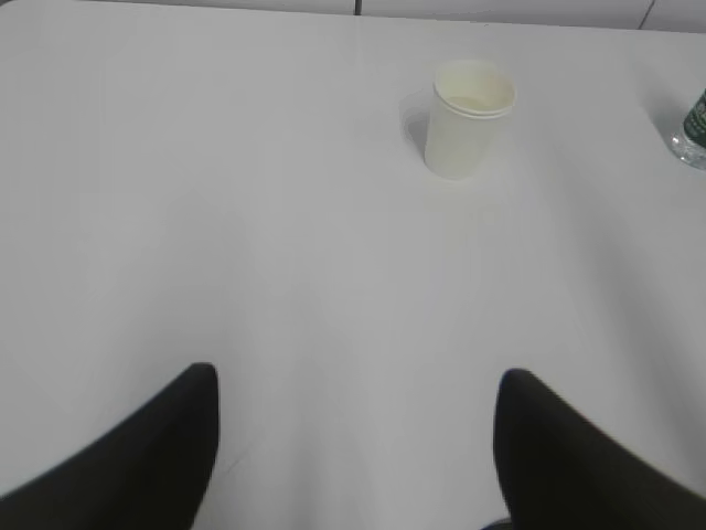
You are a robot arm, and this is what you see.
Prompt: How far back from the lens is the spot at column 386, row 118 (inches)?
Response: about 21.1 inches

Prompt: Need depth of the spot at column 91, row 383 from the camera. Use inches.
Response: about 13.3 inches

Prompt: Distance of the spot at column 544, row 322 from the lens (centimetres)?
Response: about 40.2 centimetres

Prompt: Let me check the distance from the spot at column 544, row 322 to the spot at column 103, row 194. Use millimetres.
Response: about 356 millimetres

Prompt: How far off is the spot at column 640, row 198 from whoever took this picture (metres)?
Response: about 0.499 metres

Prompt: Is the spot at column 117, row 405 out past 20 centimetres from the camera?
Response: yes

